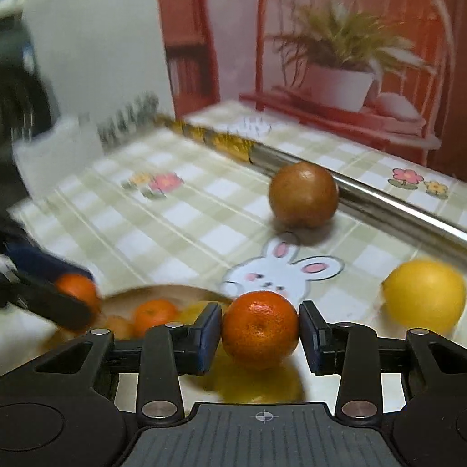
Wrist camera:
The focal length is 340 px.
To tow the brown round fruit at [302, 192] farther from the lemon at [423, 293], which way should the robot drag it, left or right? Left
Were this image turned on its side clockwise, would the brown round fruit at [302, 192] be shown above or below the lemon? Above
Scanning the photo from top to bottom, do you reach the brown round fruit at [302, 192] before the lemon? Yes
